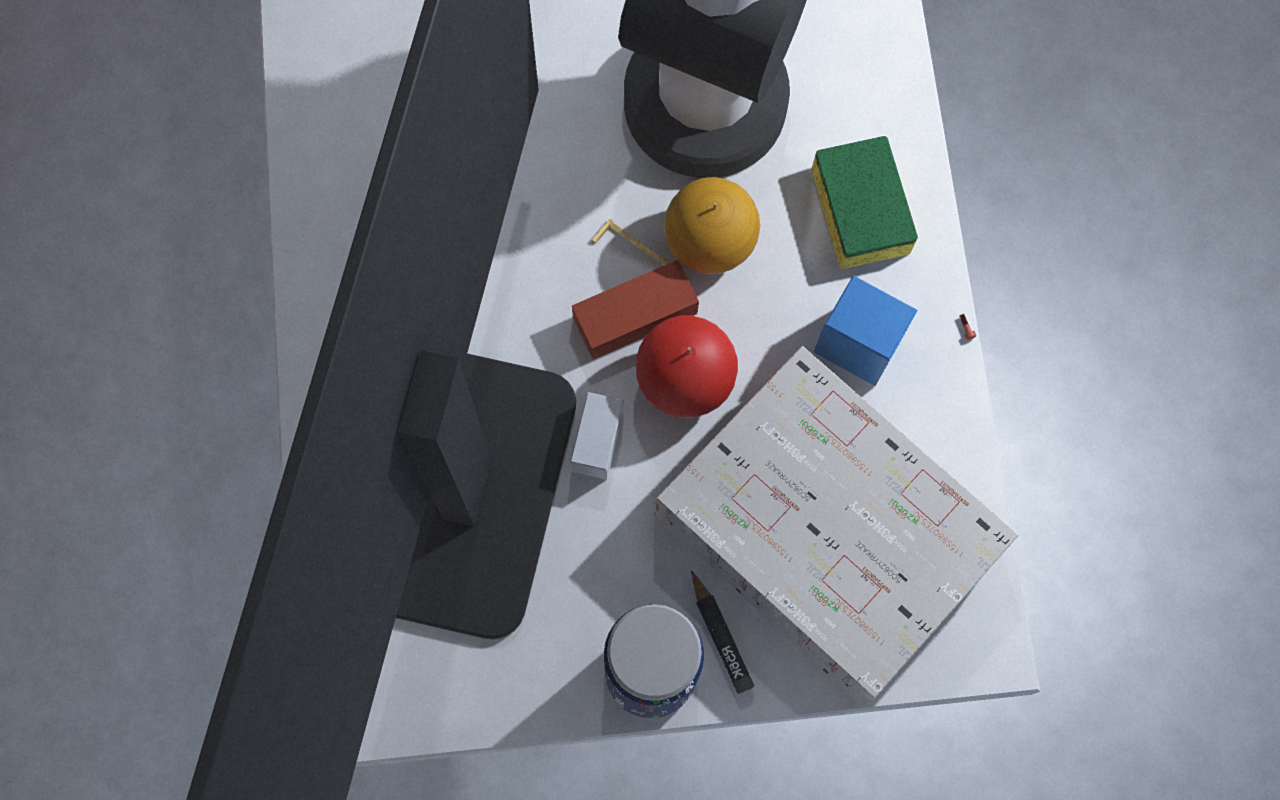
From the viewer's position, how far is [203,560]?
215.8 cm

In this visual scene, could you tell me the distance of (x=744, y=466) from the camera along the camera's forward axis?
3.987ft

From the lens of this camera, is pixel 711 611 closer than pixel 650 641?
No

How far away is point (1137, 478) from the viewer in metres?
2.205

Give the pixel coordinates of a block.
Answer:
[597,435]

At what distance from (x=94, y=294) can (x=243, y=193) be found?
0.831 feet

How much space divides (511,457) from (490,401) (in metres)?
0.050

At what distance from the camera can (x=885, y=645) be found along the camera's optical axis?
117.9 cm

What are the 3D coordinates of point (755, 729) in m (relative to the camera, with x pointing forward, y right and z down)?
(2.105, 0.152, 0.435)

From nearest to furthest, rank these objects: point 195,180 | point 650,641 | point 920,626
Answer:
point 650,641 < point 920,626 < point 195,180

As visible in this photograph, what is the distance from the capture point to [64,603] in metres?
2.140

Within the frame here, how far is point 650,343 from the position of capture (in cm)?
124.1

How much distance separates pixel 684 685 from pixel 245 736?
38.4 centimetres

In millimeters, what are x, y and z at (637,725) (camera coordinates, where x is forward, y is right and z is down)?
(1223, -2, 249)

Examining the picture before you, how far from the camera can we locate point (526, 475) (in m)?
1.266

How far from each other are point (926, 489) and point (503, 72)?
17.45 inches

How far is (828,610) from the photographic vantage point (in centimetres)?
118.6

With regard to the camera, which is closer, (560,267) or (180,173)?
(560,267)

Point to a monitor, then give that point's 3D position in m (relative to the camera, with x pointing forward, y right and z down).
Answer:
(400, 433), at (0.998, -0.150, 0.021)
